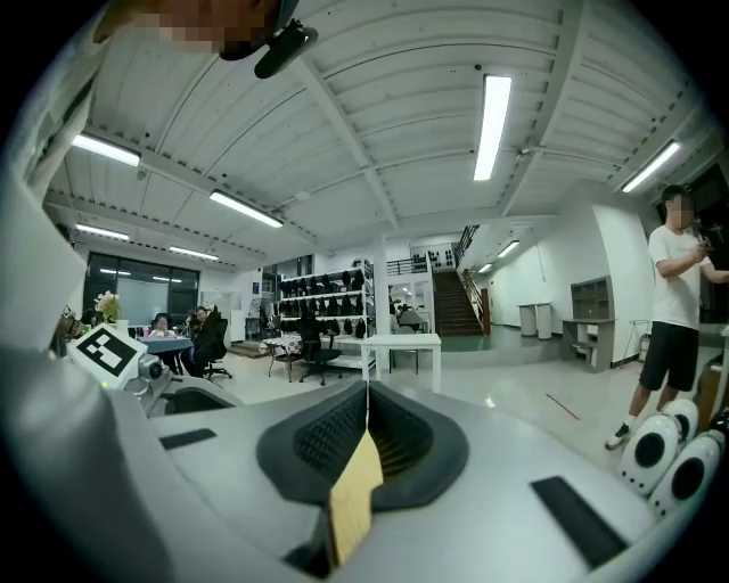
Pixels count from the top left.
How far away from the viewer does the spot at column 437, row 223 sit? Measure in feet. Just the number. 9.8
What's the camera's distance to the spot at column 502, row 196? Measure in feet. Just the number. 7.5
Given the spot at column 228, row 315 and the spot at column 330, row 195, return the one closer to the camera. spot at column 330, row 195
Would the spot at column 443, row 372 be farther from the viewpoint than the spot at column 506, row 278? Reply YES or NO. NO
